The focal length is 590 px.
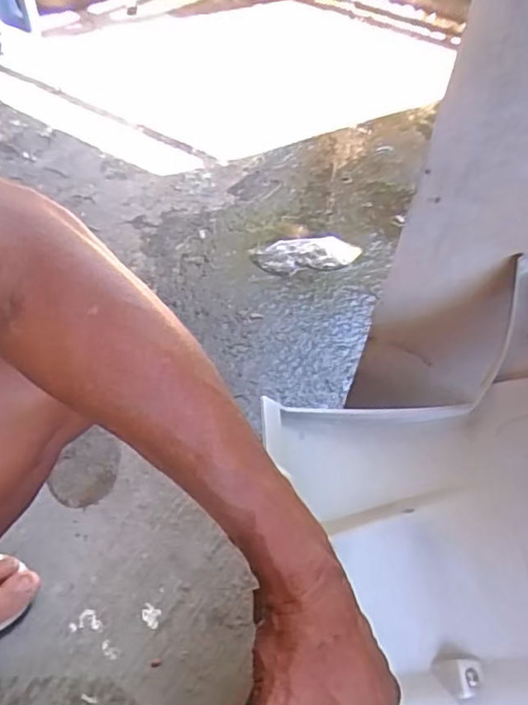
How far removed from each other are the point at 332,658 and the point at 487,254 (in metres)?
0.385

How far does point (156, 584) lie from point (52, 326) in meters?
0.401

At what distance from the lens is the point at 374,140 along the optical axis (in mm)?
1042

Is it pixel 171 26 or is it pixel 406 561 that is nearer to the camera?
pixel 406 561

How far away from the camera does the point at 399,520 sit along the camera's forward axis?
464 mm

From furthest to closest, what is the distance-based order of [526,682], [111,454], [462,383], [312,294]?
1. [312,294]
2. [111,454]
3. [462,383]
4. [526,682]

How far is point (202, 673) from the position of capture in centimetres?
55.1

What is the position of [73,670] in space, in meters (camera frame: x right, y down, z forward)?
(-0.179, 0.299, 0.549)

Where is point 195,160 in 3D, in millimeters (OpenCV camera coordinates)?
(-117, -327, 1021)

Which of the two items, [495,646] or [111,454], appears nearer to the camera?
[495,646]

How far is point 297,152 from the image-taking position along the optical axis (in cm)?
102.1

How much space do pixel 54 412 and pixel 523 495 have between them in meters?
0.355

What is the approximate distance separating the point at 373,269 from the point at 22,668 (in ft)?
2.133

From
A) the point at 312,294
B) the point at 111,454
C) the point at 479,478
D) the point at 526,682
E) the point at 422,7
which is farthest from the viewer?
the point at 422,7

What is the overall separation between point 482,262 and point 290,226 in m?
0.409

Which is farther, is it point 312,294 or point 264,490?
point 312,294

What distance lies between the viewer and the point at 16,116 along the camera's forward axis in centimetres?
103.2

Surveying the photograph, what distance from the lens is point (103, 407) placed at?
0.305 m

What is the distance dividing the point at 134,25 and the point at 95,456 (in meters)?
0.951

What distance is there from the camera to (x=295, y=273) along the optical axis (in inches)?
34.03

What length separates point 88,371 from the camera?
0.968 ft

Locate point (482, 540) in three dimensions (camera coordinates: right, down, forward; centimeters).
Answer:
(16.9, 14.5, 45.6)

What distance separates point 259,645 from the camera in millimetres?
321
